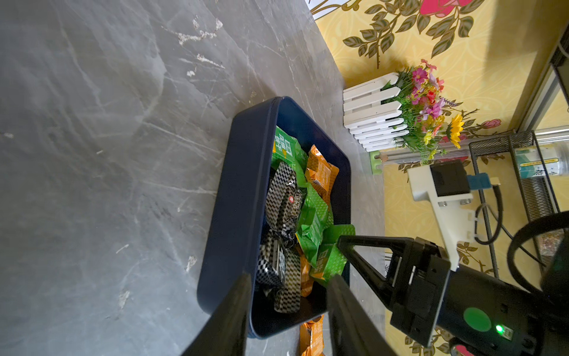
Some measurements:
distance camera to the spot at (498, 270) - 0.562 m.
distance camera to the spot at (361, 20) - 0.413 m.
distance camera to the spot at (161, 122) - 0.152 m.
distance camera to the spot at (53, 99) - 0.108 m.
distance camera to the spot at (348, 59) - 0.495 m.
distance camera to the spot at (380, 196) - 0.702 m.
